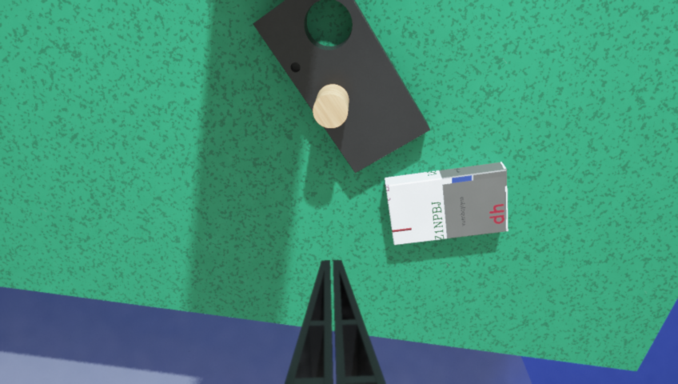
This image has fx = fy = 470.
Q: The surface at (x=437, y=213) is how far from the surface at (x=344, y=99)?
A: Approx. 5.7 inches.
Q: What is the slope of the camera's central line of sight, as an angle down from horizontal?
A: Approx. 64 degrees.
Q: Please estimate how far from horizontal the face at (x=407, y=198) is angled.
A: Approx. 0 degrees.
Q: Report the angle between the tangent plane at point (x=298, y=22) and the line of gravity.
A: Approx. 90 degrees.
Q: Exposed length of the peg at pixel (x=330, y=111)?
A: Approx. 1.3 inches.
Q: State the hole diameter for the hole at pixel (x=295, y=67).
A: Approx. 0.3 inches.
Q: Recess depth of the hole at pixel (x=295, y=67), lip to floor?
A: Approx. 0.3 inches.
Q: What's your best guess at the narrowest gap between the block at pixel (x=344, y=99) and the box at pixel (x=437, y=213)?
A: Approx. 1.0 inches.
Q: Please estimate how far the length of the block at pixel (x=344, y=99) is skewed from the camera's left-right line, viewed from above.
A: Approx. 57 degrees.
